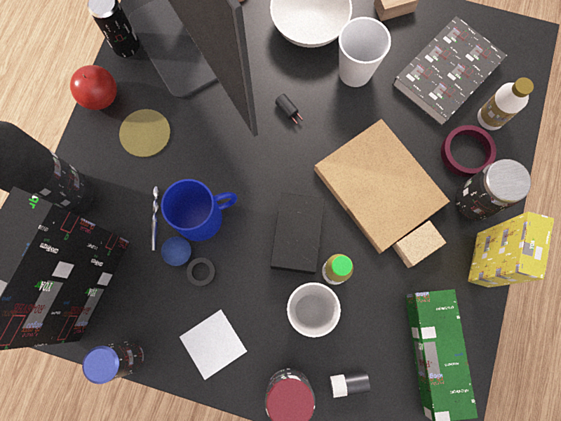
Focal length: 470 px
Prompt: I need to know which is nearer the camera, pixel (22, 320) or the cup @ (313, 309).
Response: Pixel (22, 320).

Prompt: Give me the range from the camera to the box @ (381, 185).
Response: ~839 millimeters.

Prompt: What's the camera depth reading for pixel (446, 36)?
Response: ~904 millimeters.

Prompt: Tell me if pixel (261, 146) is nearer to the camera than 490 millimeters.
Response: No.

